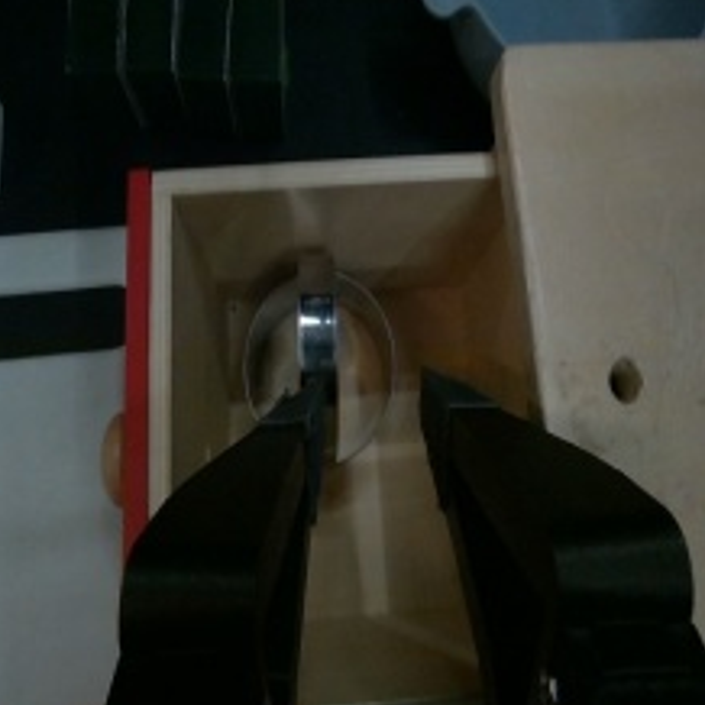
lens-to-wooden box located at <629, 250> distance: 12.9 cm
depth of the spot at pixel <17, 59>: 23.6 cm
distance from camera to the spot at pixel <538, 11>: 25.5 cm
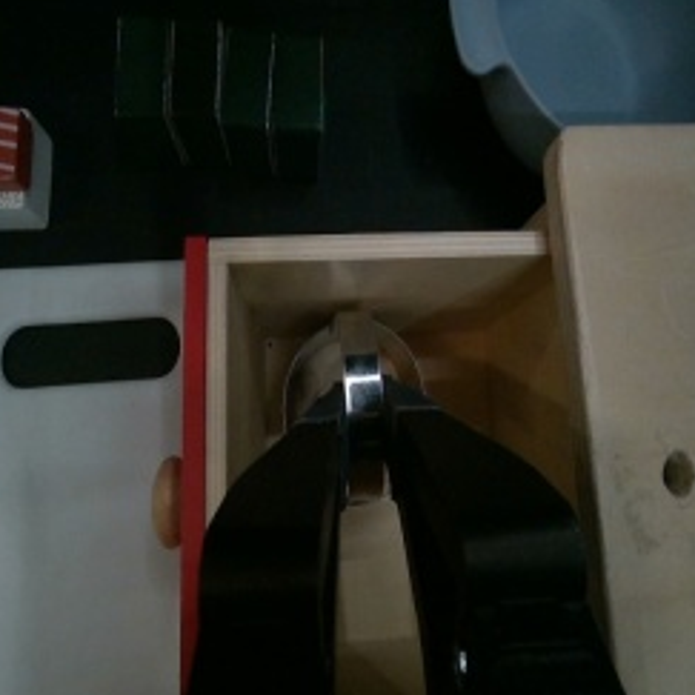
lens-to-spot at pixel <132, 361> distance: 20.6 cm
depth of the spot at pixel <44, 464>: 19.6 cm
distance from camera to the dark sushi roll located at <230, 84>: 19.2 cm
